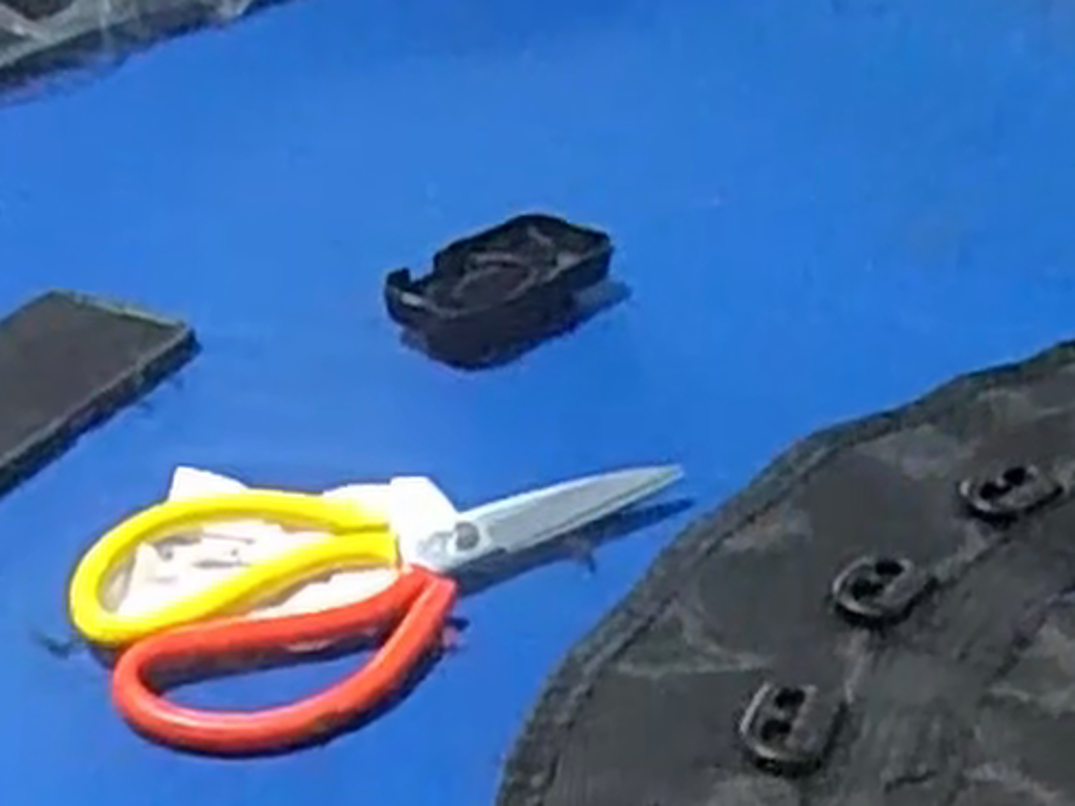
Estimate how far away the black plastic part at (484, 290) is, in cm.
75.4
